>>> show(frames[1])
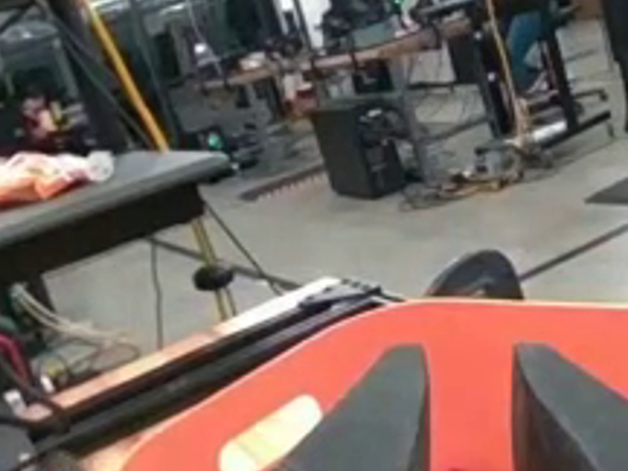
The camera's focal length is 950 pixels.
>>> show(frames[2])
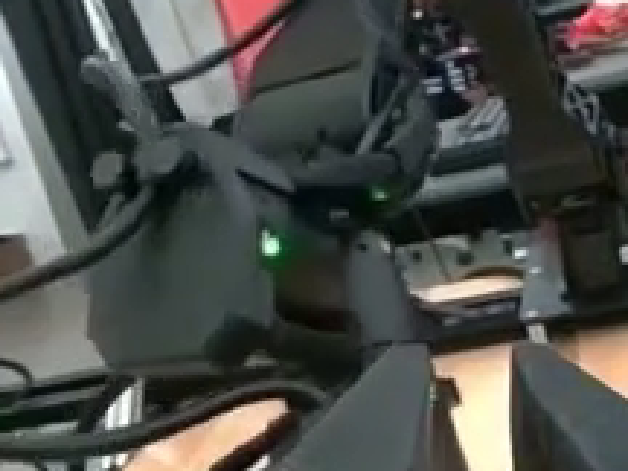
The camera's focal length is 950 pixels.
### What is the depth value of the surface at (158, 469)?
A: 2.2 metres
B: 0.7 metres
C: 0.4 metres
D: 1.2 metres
B

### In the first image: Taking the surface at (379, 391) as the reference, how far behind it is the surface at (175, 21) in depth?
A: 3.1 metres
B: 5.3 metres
B

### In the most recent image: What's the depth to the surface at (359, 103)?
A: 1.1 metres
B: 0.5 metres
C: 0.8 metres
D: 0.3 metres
D

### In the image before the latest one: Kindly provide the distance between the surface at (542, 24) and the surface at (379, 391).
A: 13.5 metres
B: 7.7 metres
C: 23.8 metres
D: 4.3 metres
D

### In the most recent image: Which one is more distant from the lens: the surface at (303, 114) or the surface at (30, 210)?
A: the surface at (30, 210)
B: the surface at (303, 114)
A

